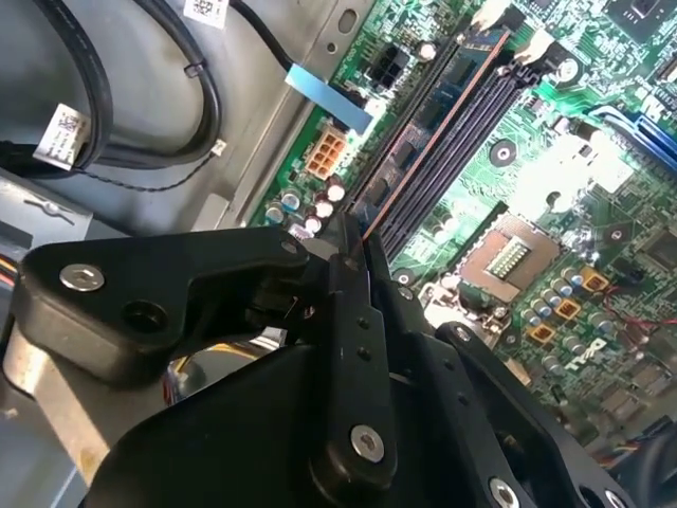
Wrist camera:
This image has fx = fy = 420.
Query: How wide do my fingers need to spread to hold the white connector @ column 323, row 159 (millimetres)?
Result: 11 millimetres
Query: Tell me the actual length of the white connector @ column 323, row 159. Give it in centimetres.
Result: 2.1 centimetres
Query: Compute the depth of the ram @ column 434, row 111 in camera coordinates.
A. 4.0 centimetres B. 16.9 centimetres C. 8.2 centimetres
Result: B
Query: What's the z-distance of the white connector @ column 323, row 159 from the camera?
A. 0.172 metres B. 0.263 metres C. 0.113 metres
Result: A
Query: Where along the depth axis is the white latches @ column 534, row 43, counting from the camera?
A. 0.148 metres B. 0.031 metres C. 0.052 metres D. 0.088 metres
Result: A
